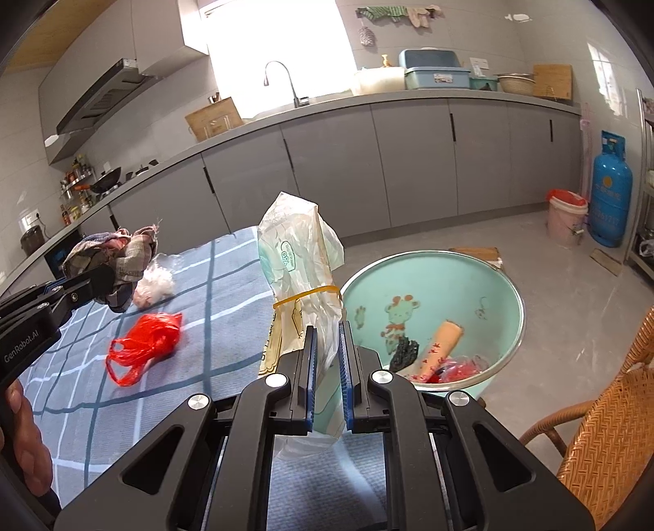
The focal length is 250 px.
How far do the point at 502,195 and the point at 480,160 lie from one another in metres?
0.28

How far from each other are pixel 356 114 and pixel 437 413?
3.878 ft

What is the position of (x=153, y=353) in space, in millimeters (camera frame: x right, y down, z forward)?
(-221, 111, 260)

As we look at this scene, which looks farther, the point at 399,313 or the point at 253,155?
the point at 253,155

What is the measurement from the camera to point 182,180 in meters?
1.12

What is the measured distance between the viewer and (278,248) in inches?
5.72

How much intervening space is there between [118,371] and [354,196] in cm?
116.7

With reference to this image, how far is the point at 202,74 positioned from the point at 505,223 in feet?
7.25

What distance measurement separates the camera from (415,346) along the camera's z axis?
387 mm

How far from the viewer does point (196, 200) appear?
3.896ft

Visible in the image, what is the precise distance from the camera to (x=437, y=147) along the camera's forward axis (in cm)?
105.1

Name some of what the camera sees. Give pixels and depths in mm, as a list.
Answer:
- red bag (147, 339): 260 mm
- green basin (482, 270): 282 mm
- banded plastic bag (303, 262): 137 mm

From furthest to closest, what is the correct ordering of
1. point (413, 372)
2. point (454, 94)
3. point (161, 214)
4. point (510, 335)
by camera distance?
point (161, 214), point (454, 94), point (413, 372), point (510, 335)

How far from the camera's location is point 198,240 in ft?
4.32

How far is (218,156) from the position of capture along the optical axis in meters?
1.07

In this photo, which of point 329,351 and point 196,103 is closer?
point 329,351

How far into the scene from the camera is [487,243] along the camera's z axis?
109.6 centimetres

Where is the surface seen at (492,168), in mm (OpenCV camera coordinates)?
(933, -549, 1085)
